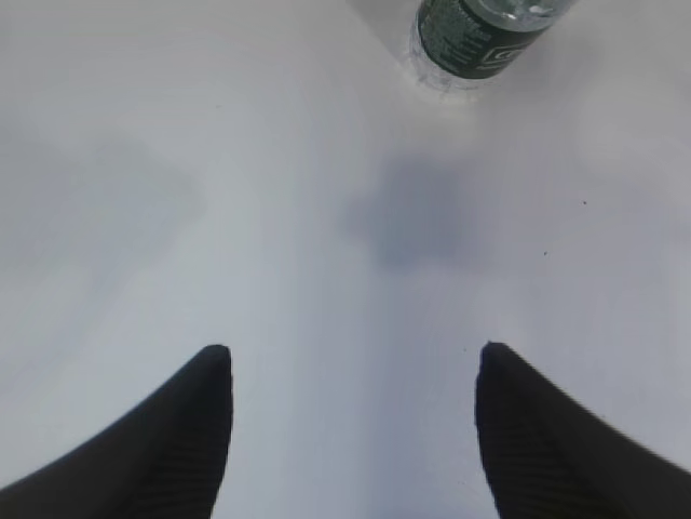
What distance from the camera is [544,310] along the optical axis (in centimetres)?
31.5

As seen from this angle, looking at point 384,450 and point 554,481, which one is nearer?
point 554,481

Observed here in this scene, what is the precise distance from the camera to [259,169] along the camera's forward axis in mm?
299

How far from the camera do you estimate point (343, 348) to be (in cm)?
29.6

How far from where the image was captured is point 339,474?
29.0cm

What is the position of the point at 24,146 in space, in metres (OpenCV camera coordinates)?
(-0.170, -0.050, 0.284)

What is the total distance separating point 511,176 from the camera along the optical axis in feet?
1.05

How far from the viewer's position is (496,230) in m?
0.32

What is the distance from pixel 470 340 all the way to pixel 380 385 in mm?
58

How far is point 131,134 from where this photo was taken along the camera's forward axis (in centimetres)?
29.2

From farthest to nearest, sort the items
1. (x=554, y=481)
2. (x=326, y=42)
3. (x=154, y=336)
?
(x=326, y=42)
(x=154, y=336)
(x=554, y=481)

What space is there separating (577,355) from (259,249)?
0.20m

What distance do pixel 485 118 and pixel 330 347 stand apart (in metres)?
0.16

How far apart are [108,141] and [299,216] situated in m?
0.11

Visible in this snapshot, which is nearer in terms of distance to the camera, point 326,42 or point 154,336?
point 154,336

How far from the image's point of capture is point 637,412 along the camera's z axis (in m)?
0.32

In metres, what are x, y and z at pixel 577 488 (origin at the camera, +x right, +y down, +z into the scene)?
(0.032, 0.034, 0.075)
